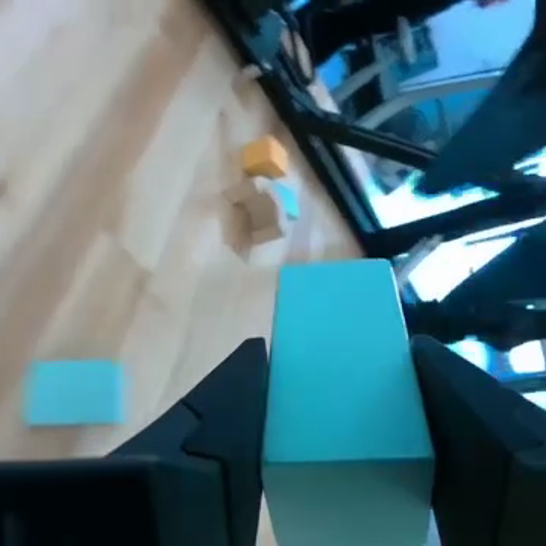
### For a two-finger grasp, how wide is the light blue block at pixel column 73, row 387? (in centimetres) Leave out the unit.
3.0

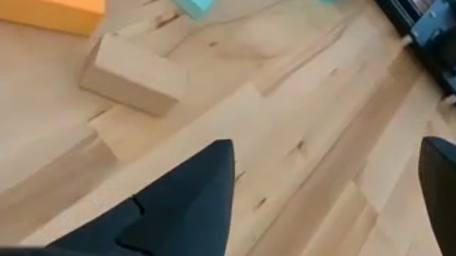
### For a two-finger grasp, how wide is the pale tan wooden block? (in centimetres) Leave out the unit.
3.8

